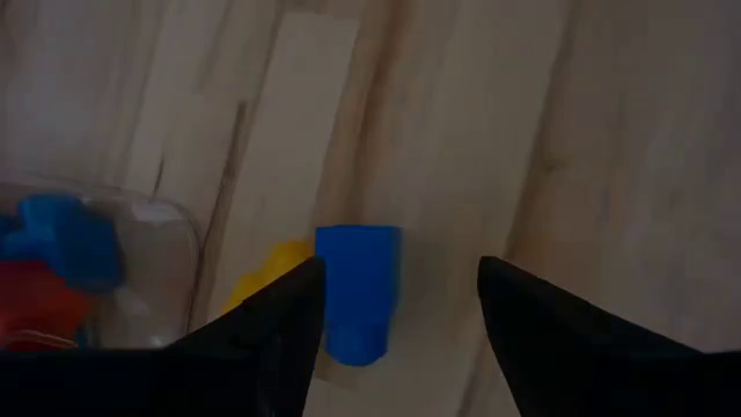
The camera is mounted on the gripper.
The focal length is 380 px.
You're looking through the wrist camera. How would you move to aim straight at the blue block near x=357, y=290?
Left by 1.7 cm, down by 2.3 cm
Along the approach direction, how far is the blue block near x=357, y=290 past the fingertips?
About 3.0 cm
